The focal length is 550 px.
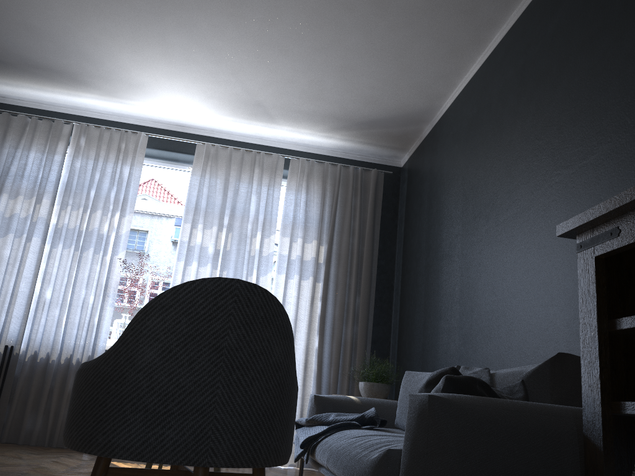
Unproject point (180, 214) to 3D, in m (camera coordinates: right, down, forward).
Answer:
(-1.33, -0.31, 5.35)

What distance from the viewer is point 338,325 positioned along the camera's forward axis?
4.90 meters

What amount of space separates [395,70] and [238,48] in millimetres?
1190

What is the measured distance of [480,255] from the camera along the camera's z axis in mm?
3493

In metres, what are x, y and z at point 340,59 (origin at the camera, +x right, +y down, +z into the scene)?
(0.17, -1.40, 4.09)

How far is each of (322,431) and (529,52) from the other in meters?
2.45

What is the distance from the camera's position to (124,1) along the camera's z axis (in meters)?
3.71

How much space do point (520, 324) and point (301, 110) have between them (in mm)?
2818

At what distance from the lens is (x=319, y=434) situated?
2.96 m

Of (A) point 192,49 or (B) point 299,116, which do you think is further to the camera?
(B) point 299,116

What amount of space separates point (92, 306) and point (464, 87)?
3.48 m

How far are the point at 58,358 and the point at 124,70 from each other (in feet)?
7.91

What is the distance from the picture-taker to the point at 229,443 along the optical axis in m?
1.35

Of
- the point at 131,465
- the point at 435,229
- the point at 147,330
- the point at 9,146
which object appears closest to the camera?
the point at 147,330

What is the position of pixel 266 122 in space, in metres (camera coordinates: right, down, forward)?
(-0.47, -1.16, 5.13)

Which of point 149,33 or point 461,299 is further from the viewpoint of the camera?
point 149,33

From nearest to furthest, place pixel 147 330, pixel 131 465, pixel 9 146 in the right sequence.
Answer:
1. pixel 147 330
2. pixel 131 465
3. pixel 9 146

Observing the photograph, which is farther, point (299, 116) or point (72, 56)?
point (299, 116)

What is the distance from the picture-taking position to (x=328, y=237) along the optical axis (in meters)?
5.15

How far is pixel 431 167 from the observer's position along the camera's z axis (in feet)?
15.4

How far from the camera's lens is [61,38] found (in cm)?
417

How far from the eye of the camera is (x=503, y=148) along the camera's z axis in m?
3.38

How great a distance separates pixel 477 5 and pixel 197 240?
295 cm
